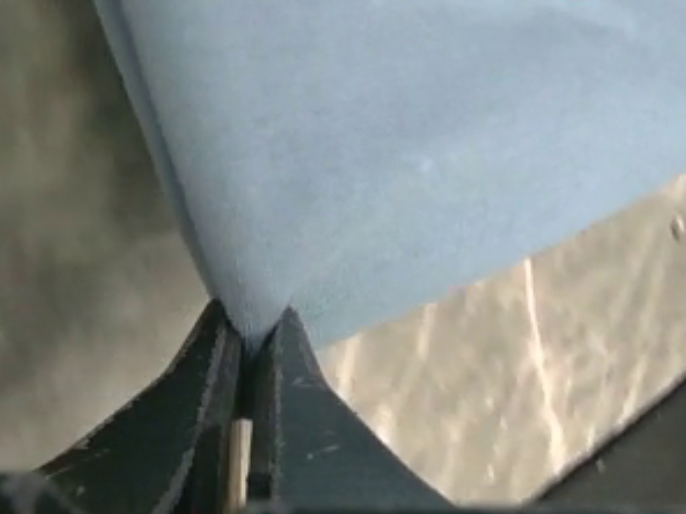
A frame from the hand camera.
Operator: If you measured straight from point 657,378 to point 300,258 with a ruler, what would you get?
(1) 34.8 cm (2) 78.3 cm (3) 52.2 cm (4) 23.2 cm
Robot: 4
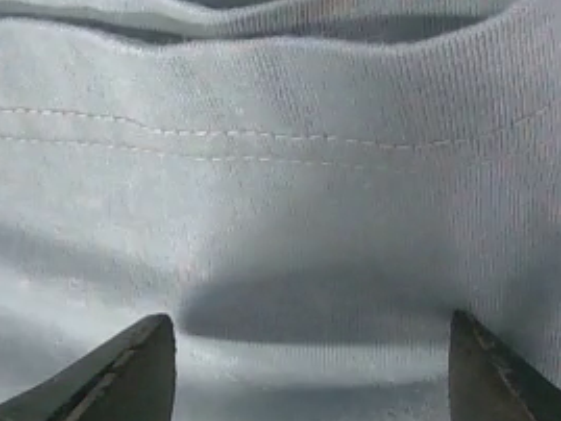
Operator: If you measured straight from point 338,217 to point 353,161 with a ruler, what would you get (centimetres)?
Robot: 1.1 cm
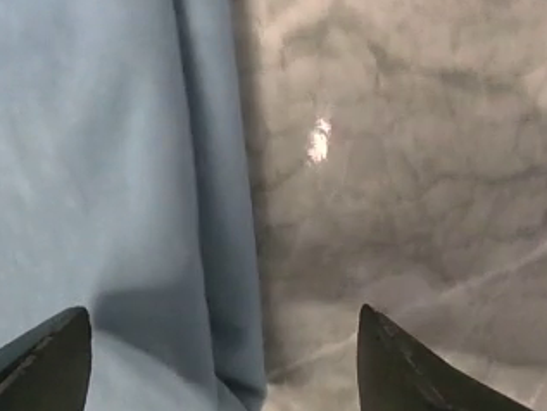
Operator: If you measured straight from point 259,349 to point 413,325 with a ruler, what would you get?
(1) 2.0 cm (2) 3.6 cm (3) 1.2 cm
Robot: 2
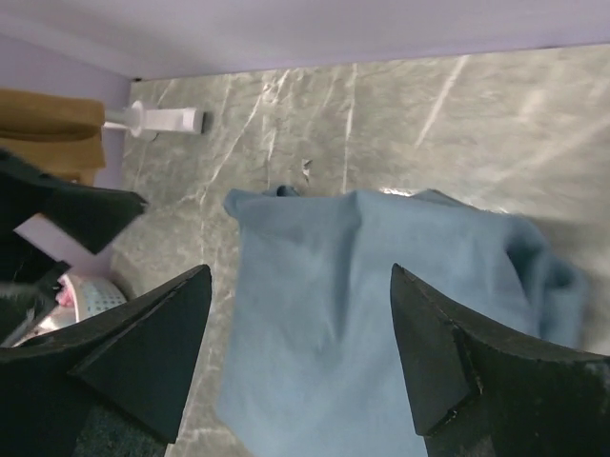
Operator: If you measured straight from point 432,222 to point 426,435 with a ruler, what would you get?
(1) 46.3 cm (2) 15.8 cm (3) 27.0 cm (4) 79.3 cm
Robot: 2
